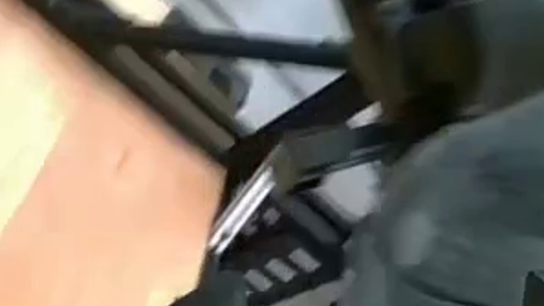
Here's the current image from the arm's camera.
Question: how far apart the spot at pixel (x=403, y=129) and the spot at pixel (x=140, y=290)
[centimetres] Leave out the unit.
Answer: 36.0

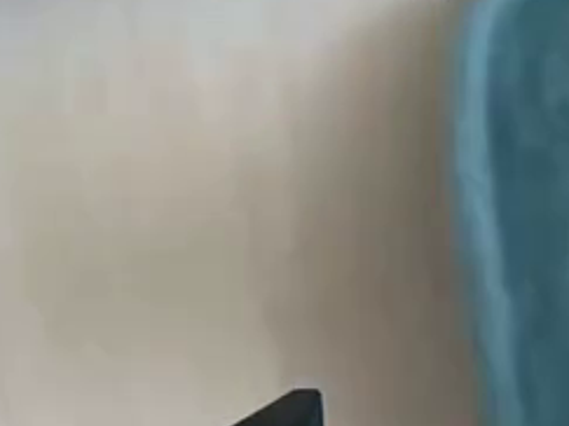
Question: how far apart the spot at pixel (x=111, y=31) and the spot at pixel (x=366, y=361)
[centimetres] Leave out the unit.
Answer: 7.4

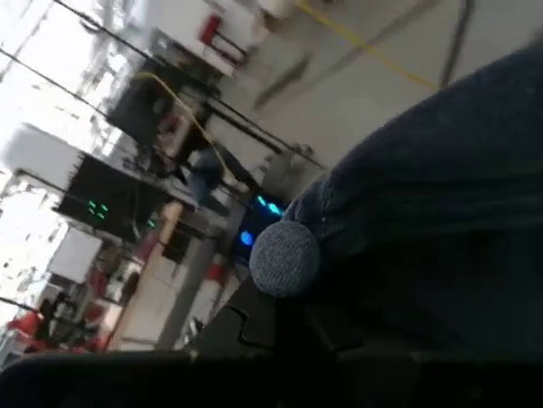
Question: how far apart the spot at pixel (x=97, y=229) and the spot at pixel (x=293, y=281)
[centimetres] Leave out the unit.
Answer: 303.3

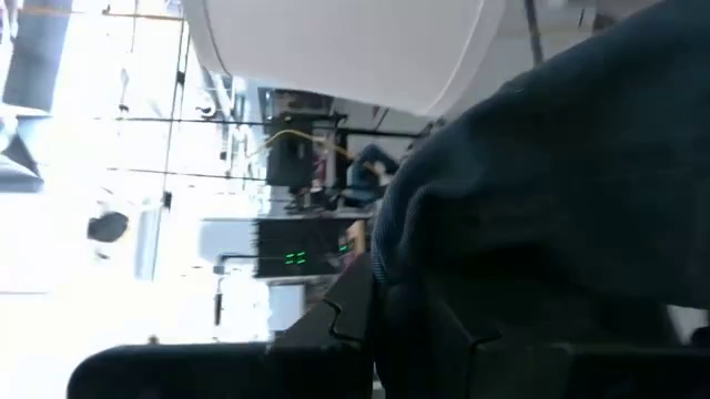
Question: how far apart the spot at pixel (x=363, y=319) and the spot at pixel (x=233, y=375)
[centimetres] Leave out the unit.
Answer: 3.3

